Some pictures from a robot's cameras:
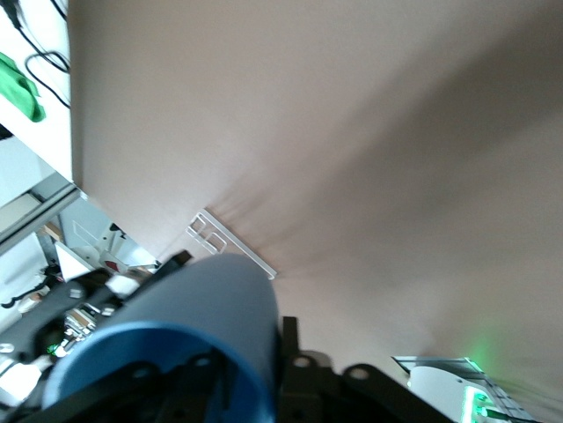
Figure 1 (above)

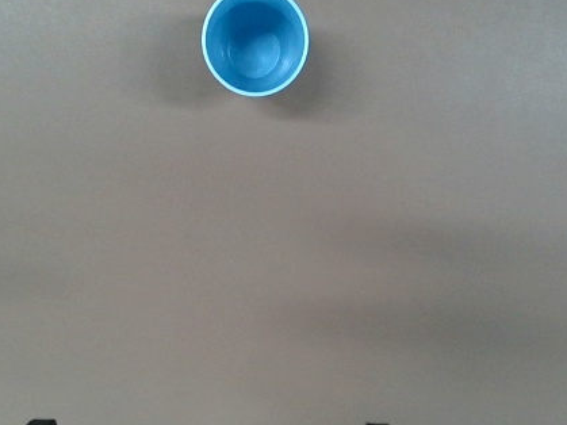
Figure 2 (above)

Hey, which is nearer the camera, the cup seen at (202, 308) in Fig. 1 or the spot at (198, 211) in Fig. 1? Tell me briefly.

the cup seen at (202, 308) in Fig. 1

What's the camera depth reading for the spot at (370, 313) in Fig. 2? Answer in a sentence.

The camera is 55.3 cm from the spot at (370, 313) in Fig. 2.

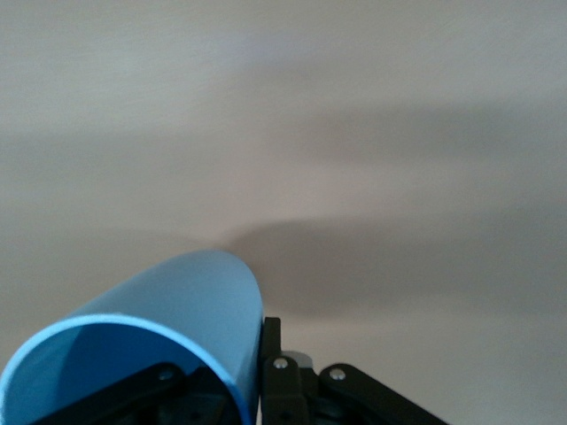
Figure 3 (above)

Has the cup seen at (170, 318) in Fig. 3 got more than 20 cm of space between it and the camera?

no

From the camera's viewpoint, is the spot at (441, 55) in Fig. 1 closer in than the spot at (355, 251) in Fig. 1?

yes

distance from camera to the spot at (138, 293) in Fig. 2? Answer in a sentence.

That's 53.2 cm.

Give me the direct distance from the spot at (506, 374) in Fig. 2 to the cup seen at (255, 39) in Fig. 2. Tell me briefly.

Somewhere around 44.1 cm.

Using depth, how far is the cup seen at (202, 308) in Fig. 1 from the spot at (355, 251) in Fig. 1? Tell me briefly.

Just about 48.3 cm.

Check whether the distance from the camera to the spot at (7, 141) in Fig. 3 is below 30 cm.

yes

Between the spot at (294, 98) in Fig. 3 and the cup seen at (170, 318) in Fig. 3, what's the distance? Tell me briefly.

About 13.6 cm apart.

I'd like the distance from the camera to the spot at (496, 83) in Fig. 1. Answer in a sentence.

I'd estimate 31.1 cm.

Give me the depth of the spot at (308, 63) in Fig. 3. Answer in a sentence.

That's 18.3 cm.

